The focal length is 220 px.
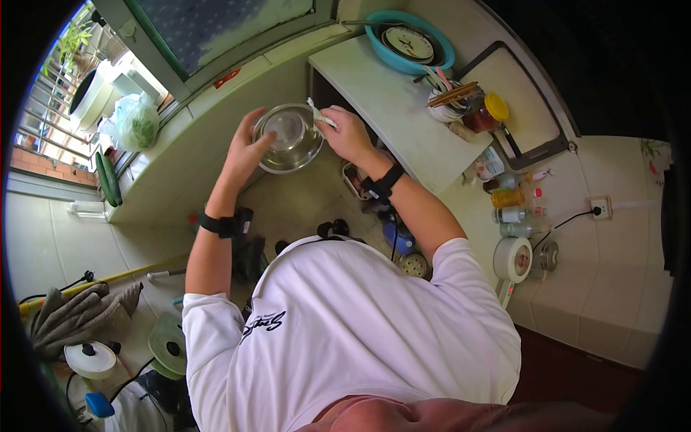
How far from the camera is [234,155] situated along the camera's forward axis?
12.72 inches

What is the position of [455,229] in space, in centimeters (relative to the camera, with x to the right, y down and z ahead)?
(20.8, 1.7, 36.6)

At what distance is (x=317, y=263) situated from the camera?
0.38m

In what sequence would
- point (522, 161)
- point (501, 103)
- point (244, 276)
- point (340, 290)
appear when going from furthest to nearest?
point (244, 276) > point (522, 161) > point (501, 103) > point (340, 290)

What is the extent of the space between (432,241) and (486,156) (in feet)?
1.80

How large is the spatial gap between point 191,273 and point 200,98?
0.55 m

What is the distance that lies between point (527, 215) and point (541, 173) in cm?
18.0

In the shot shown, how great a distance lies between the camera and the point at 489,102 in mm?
485

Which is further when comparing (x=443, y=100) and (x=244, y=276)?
(x=244, y=276)

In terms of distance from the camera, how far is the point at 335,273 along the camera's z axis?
0.35 metres

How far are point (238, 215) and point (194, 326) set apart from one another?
0.21 meters

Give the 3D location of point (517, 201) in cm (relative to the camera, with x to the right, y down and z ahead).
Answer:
(69.0, -7.4, 65.9)

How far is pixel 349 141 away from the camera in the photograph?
37.5 centimetres

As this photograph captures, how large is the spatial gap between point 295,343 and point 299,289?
0.10m

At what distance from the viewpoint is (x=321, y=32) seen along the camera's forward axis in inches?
22.37

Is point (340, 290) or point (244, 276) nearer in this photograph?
point (340, 290)

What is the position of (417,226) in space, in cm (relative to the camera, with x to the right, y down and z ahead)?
(13.8, 1.2, 38.4)

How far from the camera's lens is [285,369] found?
19.7 centimetres

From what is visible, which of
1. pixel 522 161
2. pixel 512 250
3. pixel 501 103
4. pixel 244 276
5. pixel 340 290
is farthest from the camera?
pixel 244 276

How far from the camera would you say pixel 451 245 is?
13.89 inches

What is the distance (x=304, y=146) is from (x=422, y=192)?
25.3cm

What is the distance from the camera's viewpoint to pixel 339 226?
1.37m
